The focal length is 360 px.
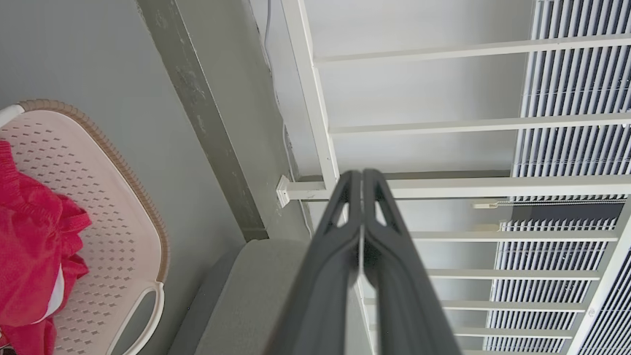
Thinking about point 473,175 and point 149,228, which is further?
point 473,175

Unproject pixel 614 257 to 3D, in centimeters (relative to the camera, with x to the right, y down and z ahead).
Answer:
(83.2, 22.7, 90.6)

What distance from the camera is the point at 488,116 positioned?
101.0cm

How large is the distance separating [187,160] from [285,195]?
0.351m

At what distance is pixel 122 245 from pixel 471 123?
0.722 m

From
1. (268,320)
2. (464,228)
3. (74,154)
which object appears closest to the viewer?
(74,154)

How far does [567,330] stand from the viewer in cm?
113.0

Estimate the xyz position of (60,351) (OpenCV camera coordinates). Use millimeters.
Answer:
(-290, 199, 425)

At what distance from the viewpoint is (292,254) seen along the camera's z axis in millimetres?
727

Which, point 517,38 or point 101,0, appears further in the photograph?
point 517,38

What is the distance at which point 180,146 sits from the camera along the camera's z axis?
0.734 meters

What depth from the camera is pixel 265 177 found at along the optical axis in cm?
96.3

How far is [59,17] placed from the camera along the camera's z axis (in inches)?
19.29

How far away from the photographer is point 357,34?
951 millimetres

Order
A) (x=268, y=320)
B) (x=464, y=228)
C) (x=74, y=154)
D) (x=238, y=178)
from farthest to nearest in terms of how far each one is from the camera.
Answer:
1. (x=464, y=228)
2. (x=238, y=178)
3. (x=268, y=320)
4. (x=74, y=154)

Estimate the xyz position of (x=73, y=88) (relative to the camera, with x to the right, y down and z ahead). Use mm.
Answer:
(-338, -125, 512)

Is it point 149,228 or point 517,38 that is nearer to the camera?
point 149,228

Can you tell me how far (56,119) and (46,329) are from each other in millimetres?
243

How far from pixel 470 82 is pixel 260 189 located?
0.654m

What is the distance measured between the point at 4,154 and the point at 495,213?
1144 millimetres

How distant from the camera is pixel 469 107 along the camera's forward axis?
39.80 inches

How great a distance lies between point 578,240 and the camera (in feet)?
3.230

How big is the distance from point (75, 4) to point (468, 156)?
1.015 metres
